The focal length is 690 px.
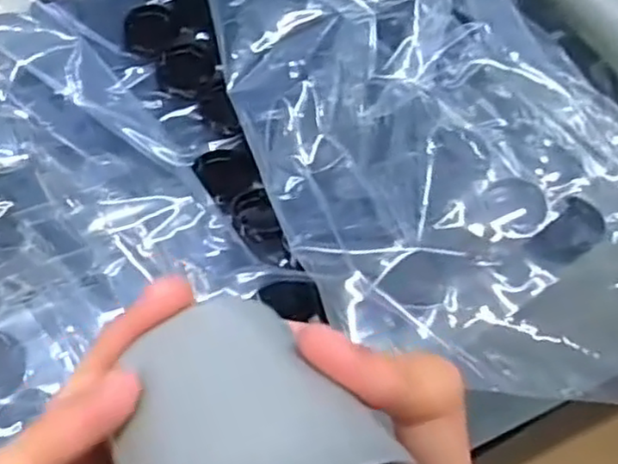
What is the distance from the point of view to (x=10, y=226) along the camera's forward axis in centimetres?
30.2

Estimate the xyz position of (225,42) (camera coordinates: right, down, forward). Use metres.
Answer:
(-0.045, -0.096, 0.351)

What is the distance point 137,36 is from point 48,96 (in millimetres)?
60

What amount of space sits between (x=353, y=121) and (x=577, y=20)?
6.15 inches

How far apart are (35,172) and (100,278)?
0.212ft

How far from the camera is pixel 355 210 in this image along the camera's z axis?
1.018 feet

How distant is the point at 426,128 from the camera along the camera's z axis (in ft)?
1.171

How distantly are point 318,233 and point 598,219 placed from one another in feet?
0.513

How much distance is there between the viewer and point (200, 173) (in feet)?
1.068

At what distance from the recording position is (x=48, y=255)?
30.1cm

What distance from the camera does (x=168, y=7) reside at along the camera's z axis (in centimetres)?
37.1

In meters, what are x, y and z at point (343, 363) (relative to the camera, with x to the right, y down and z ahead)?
(0.006, 0.029, 0.156)

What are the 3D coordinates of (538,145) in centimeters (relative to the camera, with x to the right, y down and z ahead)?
(10.9, -4.2, 37.7)

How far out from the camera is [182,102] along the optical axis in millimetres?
350

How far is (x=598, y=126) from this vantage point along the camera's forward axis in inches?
15.26

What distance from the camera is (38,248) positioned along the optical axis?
0.988 ft

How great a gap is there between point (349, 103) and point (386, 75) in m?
0.026
